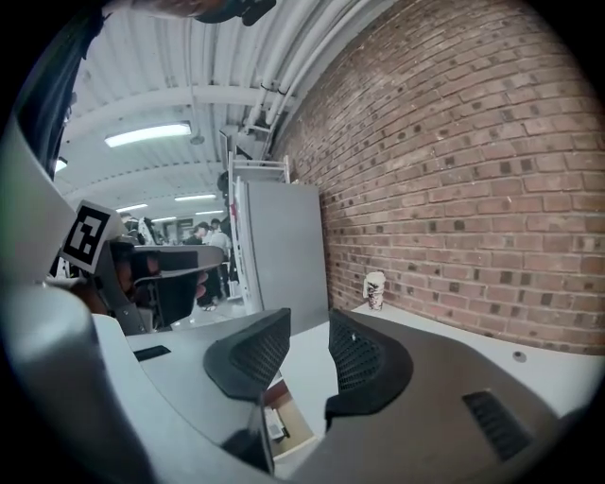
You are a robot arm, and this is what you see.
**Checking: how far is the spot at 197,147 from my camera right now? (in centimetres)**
Approximately 187.1 cm

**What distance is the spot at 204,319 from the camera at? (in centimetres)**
Approximately 169.7 cm

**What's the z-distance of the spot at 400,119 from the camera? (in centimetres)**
Approximately 45.9 cm

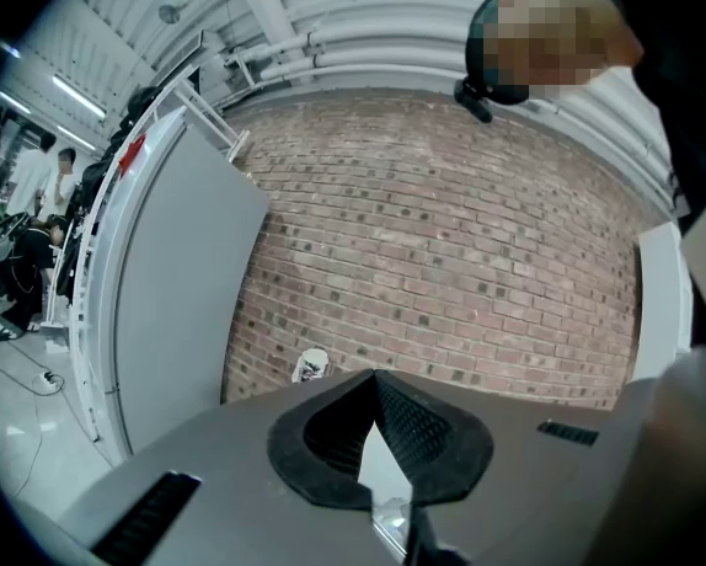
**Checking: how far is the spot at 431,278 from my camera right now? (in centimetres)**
Approximately 66.1 cm

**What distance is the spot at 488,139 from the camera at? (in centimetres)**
Approximately 67.3 cm

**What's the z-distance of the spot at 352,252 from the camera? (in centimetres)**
Approximately 74.7 cm

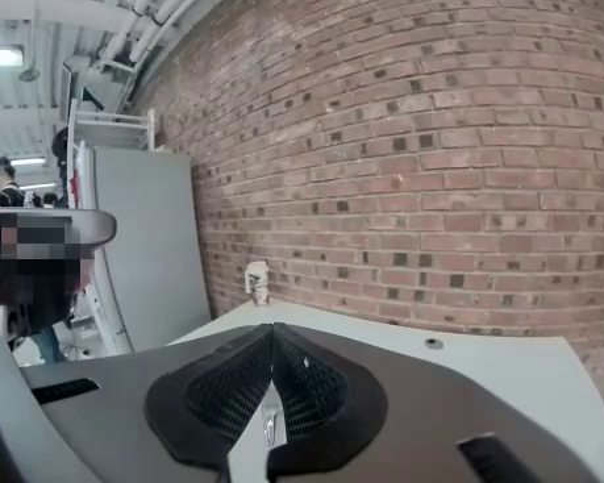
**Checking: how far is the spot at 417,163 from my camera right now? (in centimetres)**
Approximately 52.3 cm

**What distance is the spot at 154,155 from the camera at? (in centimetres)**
Approximately 73.4 cm

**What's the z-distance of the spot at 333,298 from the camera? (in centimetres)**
Approximately 74.4 cm

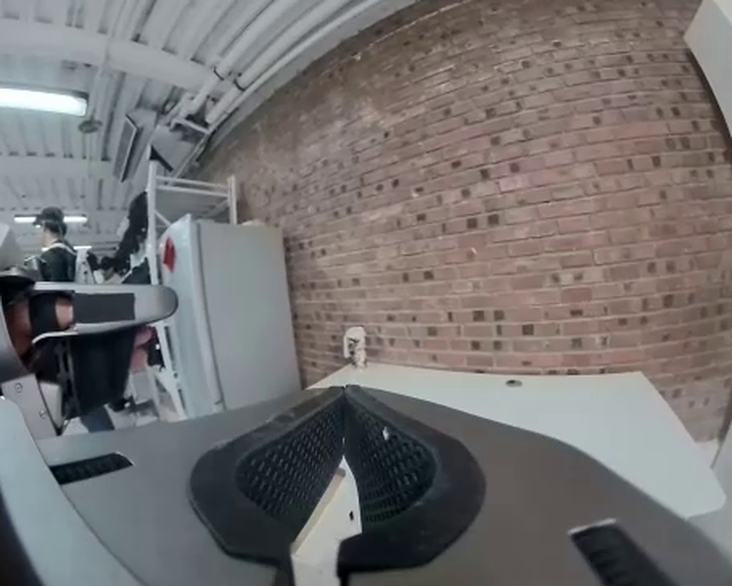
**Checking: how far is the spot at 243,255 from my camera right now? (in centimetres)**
Approximately 108.2 cm

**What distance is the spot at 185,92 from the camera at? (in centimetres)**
Approximately 121.3 cm

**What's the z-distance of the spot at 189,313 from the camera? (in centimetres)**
Approximately 91.9 cm

